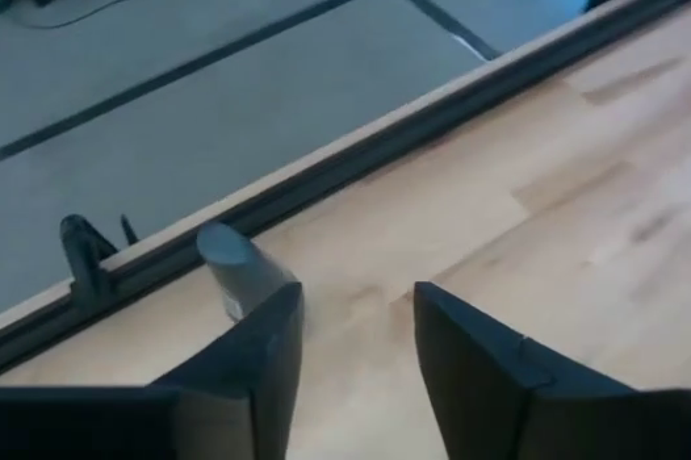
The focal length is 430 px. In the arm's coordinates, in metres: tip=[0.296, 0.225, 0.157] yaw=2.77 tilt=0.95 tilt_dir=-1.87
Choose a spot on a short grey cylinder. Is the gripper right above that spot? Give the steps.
Short grey cylinder: at (235, 260)
Where the gripper would land: (374, 420)
Error right in the image ≈ -0.054 m
Error up in the image ≈ 0.044 m
Image right, in the arm's axes = (cos(yaw), sin(yaw)) = (cos(2.77), sin(2.77)) = (-0.932, 0.363)
Image up, in the arm's axes = (-sin(yaw), cos(yaw)) = (-0.363, -0.932)
Move = error right × image right + error up × image up = -0.054 × (-0.932, 0.363) + 0.044 × (-0.363, -0.932) = (0.034, -0.061) m
Target = tip + move = (0.296, 0.225) + (0.034, -0.061) = (0.330, 0.164) m
Distance to move = √(0.034² + (-0.061)²) = 0.070 m
Lined up (within 0.02 m)? 0.070 ≥ 0.02, so no
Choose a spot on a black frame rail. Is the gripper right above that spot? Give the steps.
Black frame rail: at (336, 158)
Where the gripper would land: (374, 420)
Error right in the image ≈ -0.016 m
Error up in the image ≈ 0.182 m
Image right, in the arm's axes = (cos(yaw), sin(yaw)) = (cos(2.77), sin(2.77)) = (-0.932, 0.363)
Image up, in the arm's axes = (-sin(yaw), cos(yaw)) = (-0.363, -0.932)
Move = error right × image right + error up × image up = -0.016 × (-0.932, 0.363) + 0.182 × (-0.363, -0.932) = (-0.051, -0.175) m
Target = tip + move = (0.296, 0.225) + (-0.051, -0.175) = (0.245, 0.050) m
Distance to move = √((-0.051)² + (-0.175)²) = 0.182 m
Lined up (within 0.02 m)? 0.182 ≥ 0.02, so no
